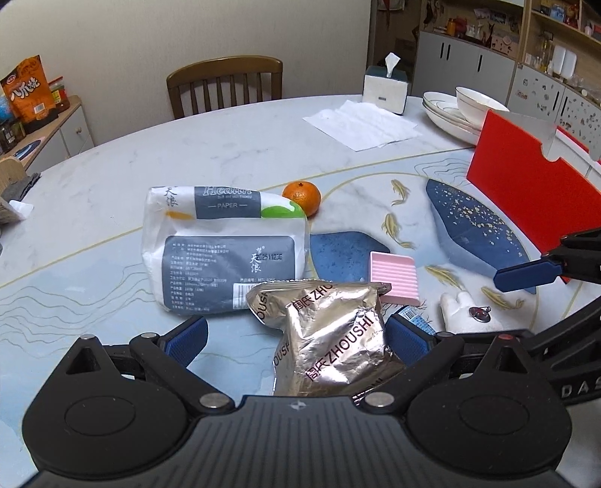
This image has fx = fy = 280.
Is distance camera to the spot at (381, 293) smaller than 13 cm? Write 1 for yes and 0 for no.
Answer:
0
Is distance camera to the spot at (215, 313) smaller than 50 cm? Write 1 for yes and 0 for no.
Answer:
1
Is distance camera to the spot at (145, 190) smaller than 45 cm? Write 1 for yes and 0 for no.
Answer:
1
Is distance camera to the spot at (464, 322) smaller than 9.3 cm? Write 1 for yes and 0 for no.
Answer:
0
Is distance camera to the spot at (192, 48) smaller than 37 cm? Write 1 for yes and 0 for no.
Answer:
0
